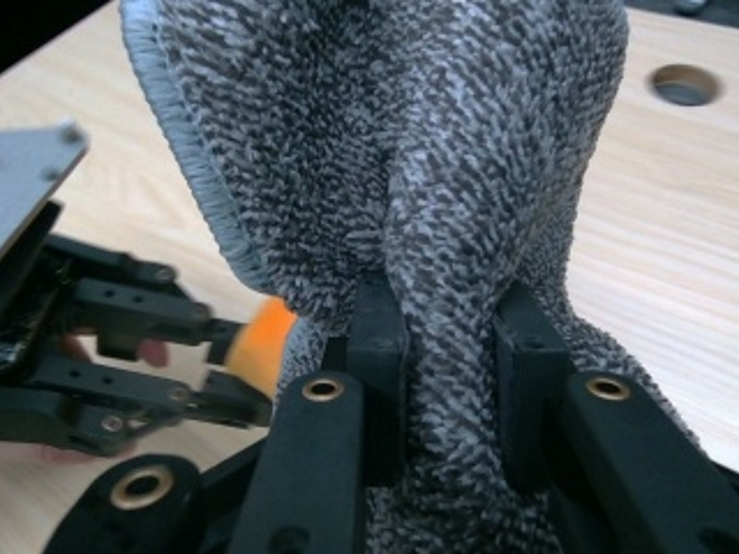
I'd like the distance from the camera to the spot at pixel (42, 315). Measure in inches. 7.0 in
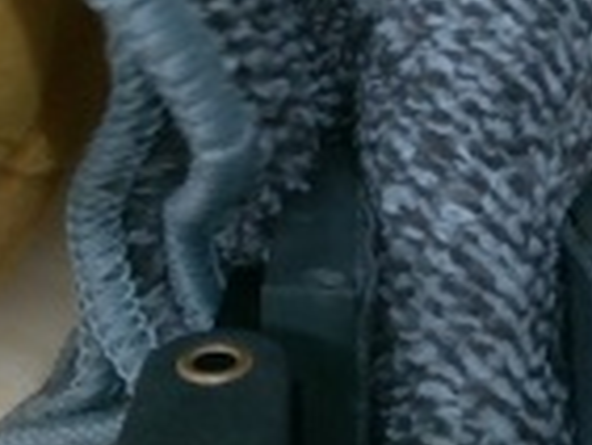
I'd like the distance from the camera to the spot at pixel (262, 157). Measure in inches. 3.3 in
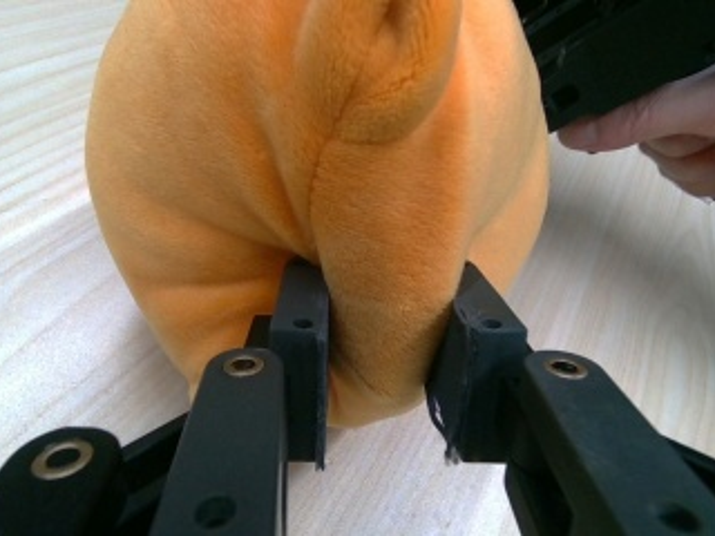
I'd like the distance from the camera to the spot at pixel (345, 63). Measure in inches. 2.6 in
